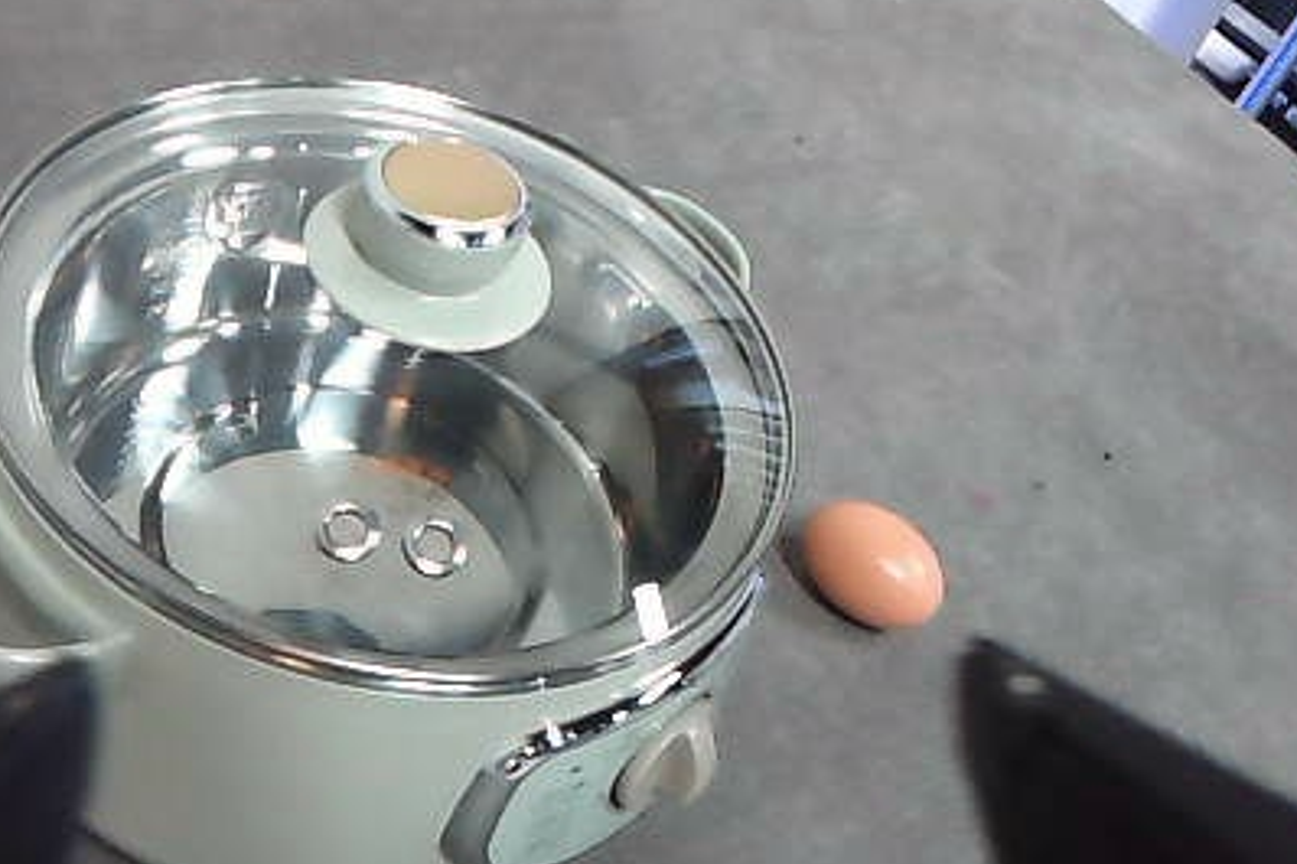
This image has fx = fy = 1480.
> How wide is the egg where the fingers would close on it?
58 mm.
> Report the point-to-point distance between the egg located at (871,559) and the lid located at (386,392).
198 mm.
